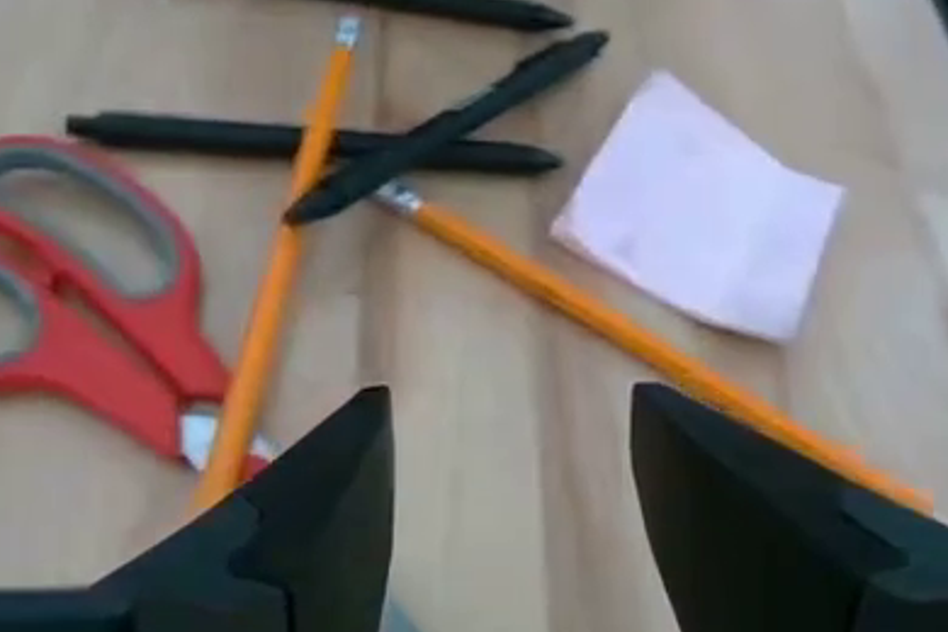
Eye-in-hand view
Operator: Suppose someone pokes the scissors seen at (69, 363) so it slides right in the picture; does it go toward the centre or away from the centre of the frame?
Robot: toward the centre
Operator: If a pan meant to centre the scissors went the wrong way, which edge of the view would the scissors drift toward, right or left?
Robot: left
